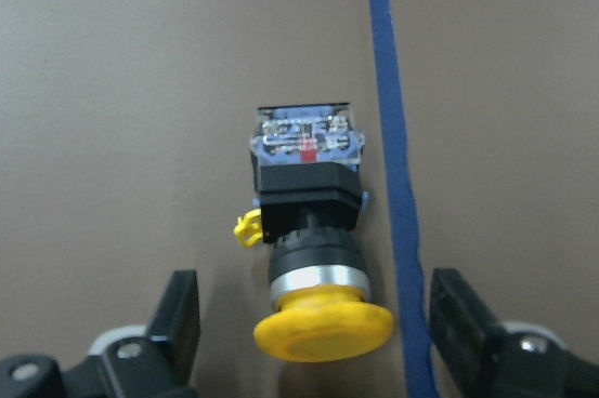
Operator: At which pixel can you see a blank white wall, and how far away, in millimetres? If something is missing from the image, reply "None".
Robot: None
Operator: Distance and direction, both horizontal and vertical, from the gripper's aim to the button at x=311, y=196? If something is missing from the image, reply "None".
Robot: left 2 mm, up 32 mm
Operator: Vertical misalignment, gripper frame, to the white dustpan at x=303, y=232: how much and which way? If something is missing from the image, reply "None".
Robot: None
